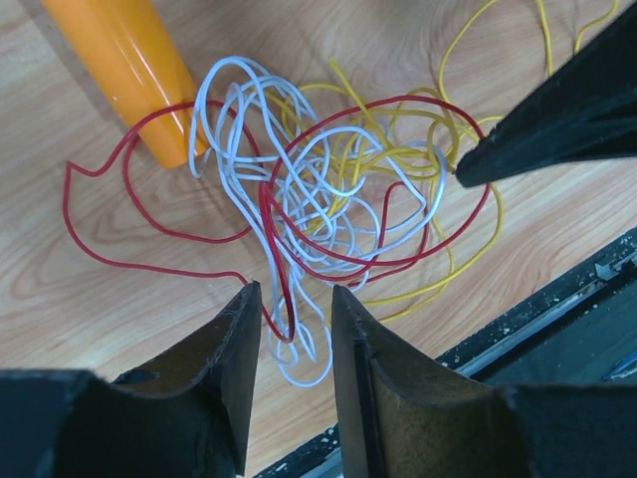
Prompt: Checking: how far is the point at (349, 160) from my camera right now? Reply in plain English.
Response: The camera sees the point at (349, 160) at a depth of 7.9 in.

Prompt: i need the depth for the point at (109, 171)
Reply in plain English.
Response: The z-distance from the camera to the point at (109, 171) is 7.0 in.

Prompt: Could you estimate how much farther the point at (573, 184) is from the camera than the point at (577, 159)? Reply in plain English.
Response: Subtracting the depth of the point at (577, 159) from that of the point at (573, 184) gives 5.2 in.

